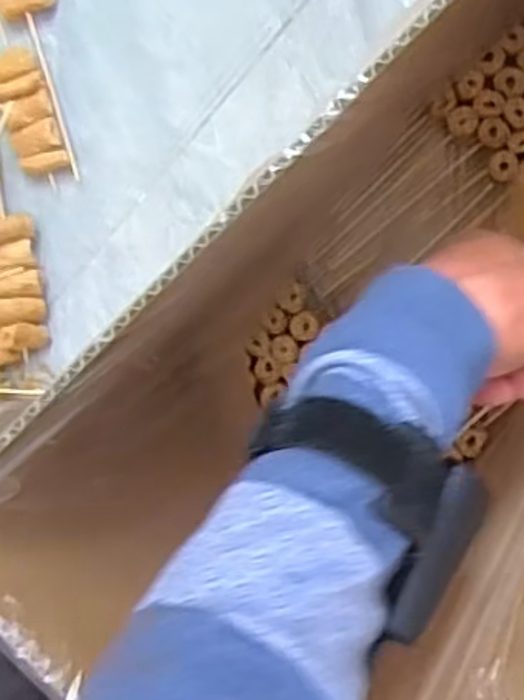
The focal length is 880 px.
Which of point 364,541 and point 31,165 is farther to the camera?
point 31,165

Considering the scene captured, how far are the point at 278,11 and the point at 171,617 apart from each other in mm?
473

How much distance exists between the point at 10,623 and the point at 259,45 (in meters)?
0.427

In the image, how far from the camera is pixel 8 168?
652 mm

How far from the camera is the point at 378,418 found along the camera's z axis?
0.292 meters

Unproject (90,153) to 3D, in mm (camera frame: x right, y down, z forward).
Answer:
(-126, -145, 647)

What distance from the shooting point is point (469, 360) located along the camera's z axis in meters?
0.314

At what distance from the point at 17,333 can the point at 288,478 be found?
0.404 metres

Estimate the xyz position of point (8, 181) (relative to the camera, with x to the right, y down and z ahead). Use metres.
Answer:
(-0.186, -0.125, 0.652)

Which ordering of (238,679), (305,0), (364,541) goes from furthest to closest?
(305,0)
(364,541)
(238,679)

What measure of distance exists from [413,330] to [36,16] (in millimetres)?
457

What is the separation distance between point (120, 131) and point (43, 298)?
13.5 centimetres

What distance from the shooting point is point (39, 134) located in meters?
0.631

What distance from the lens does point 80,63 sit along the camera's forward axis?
0.633 m

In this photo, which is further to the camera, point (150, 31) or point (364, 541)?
point (150, 31)

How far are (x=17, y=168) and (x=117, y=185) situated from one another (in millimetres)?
75

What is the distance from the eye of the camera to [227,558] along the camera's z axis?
0.853 feet

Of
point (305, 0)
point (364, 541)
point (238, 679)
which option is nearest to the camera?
point (238, 679)

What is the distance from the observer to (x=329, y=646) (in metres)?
0.258

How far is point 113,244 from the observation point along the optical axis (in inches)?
26.05

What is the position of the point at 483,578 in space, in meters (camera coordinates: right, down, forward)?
(0.101, 0.104, 0.402)

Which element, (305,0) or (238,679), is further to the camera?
(305,0)

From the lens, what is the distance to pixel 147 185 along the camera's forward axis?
0.648m
